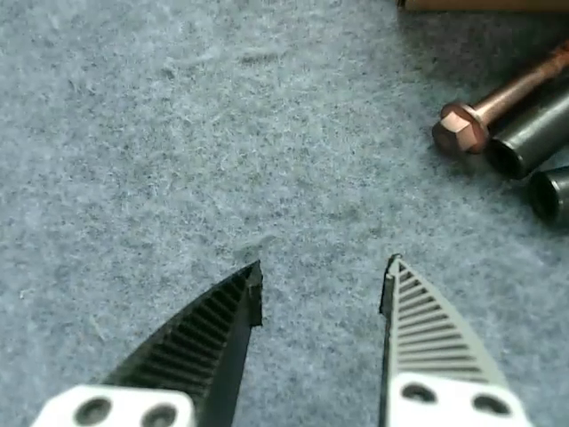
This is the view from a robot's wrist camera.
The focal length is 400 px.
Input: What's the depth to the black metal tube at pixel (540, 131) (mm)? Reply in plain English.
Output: 130 millimetres from the camera.
